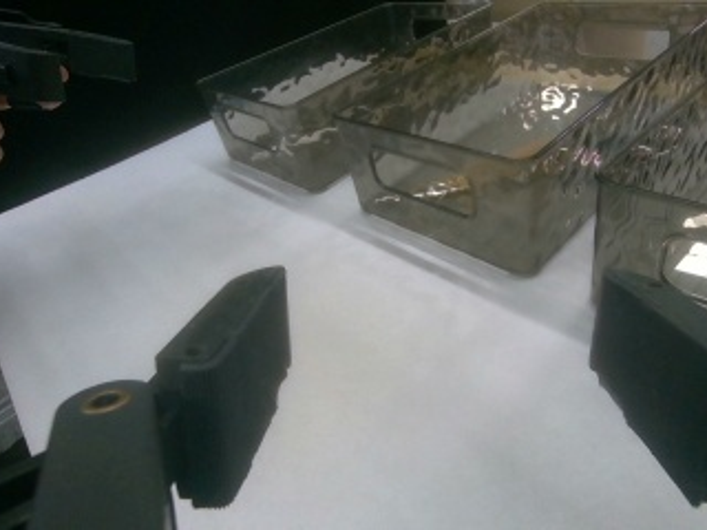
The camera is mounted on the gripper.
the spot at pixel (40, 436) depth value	26.7 cm
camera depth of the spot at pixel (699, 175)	28.7 cm
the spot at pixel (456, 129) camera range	40.7 cm
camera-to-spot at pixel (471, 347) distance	24.0 cm
